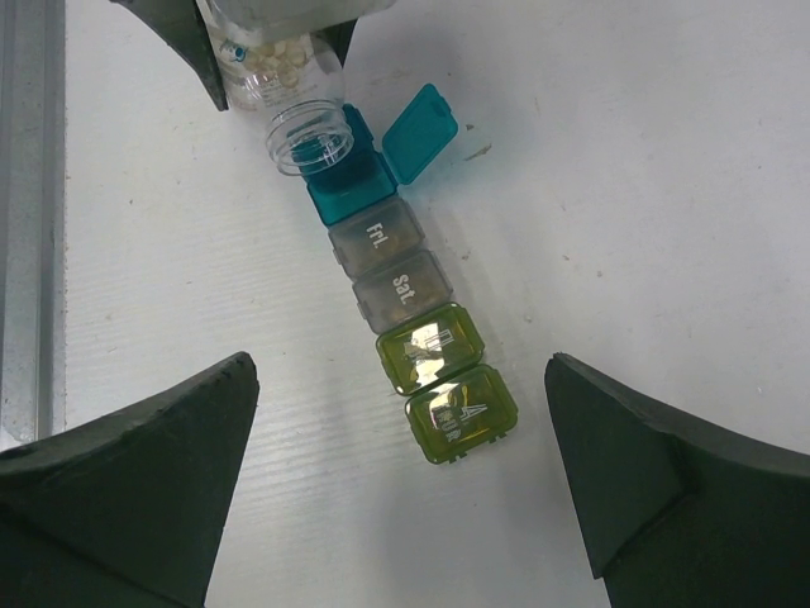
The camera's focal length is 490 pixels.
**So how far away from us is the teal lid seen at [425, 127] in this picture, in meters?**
The camera is 0.214 m from the teal lid seen at [425, 127].

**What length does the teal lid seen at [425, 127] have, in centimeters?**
My estimate is 4.0 cm.

